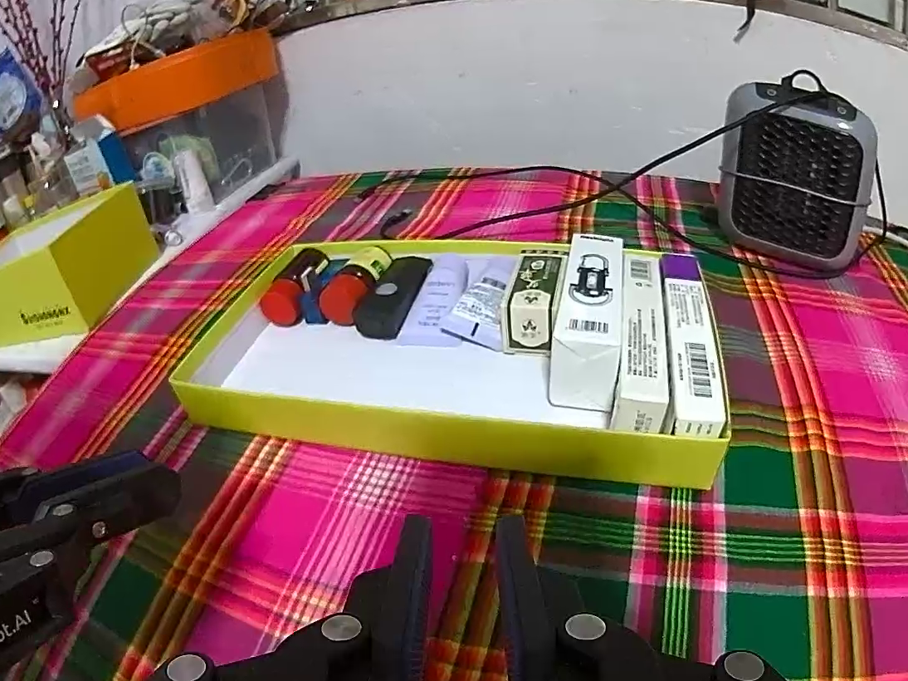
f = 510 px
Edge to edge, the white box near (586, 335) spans 2.9 centimeters.
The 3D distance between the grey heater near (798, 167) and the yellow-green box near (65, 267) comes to 60.7 centimeters.
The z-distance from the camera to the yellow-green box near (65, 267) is 34.9 centimeters.
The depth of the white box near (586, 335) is 21.6 centimeters.
